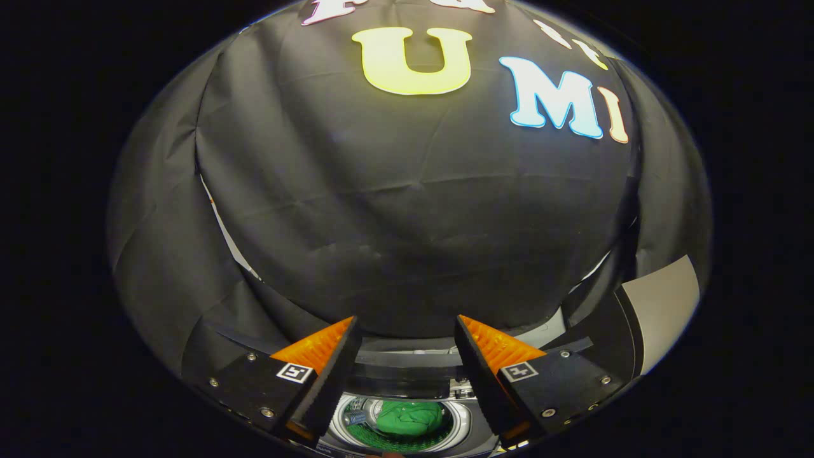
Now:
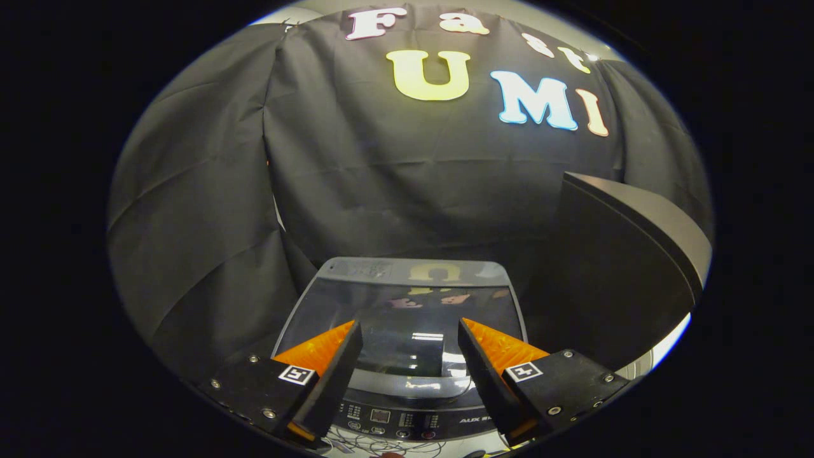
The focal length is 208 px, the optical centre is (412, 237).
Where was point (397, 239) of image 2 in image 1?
[379, 276]
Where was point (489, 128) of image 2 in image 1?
[498, 133]
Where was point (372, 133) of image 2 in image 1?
[334, 149]
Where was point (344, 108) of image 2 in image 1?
[293, 116]
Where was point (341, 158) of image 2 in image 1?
[296, 187]
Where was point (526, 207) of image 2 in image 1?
[533, 232]
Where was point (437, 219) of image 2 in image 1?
[427, 253]
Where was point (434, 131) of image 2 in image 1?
[420, 140]
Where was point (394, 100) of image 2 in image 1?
[362, 97]
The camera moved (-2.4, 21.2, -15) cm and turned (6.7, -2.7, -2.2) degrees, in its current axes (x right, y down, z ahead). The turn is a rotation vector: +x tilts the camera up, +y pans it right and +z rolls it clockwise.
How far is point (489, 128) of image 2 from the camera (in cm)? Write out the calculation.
Match in image 1: (498, 133)
Lens distortion: too large to triangulate
Estimated depth ≈ 63.9 cm
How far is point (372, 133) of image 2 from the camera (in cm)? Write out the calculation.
Match in image 1: (334, 149)
Lens distortion: too large to triangulate
Estimated depth ≈ 62.8 cm
